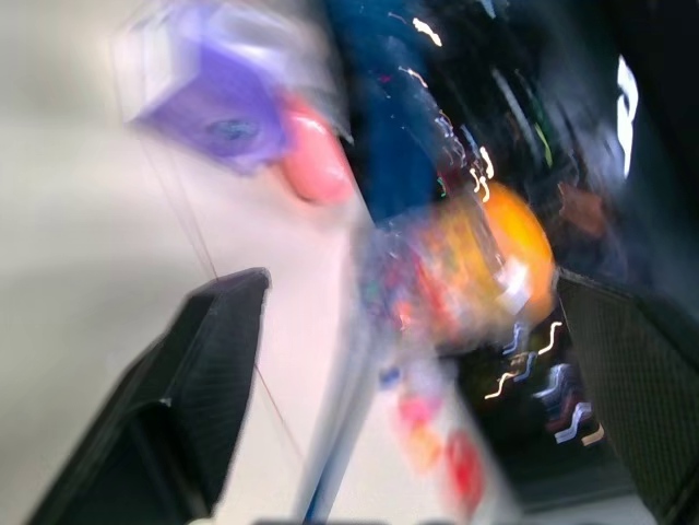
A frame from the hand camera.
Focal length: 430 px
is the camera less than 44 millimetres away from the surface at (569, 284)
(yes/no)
No
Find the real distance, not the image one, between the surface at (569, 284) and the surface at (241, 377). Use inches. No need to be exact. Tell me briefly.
The Euclidean distance from the surface at (569, 284) to the surface at (241, 377) measures 3 inches.
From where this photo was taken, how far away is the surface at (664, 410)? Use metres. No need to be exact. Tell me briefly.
Measured from the camera, the surface at (664, 410) is 0.07 metres away.
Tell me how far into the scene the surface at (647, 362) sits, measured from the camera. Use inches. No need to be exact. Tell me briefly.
The surface at (647, 362) appears at a camera distance of 3 inches.
